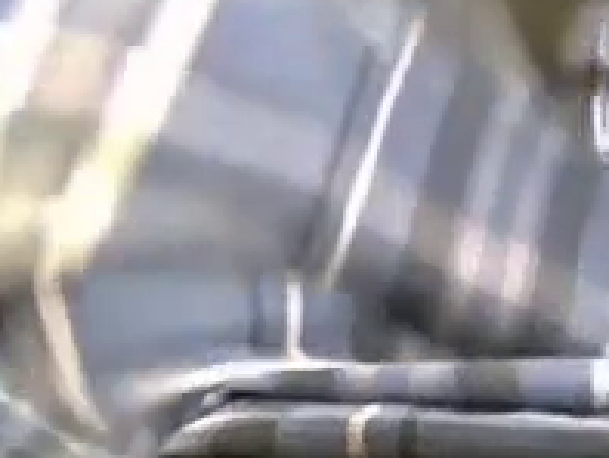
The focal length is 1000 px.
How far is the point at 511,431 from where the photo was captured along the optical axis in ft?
0.253

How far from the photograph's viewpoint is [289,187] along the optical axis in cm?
9.7

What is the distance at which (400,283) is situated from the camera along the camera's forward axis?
94 mm

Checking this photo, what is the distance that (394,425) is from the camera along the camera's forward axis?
0.078 metres

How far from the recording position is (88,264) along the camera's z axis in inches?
3.84

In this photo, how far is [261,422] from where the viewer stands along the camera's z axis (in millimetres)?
80

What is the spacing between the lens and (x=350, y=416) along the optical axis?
0.079 m

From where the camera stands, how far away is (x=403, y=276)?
0.307 ft

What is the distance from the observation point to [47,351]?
97 mm
